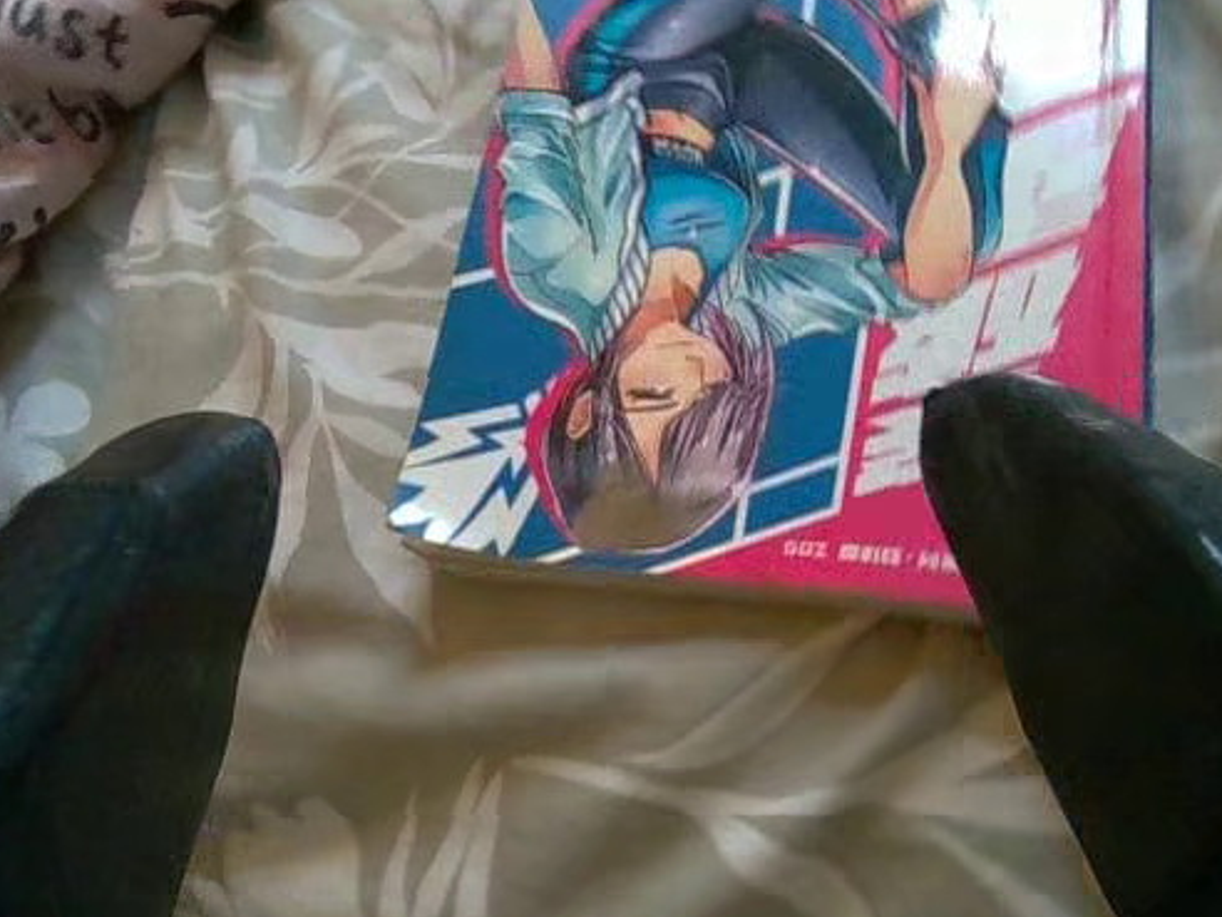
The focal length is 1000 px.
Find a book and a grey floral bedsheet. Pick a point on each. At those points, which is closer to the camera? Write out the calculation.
Book: pixel (813, 172), depth ≈ 21.9 cm
Grey floral bedsheet: pixel (768, 818), depth ≈ 18.2 cm
Compare the depths: 18.2 < 21.9
Answer: grey floral bedsheet
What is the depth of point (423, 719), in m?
0.217
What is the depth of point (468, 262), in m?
0.240
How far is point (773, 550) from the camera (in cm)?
19.2
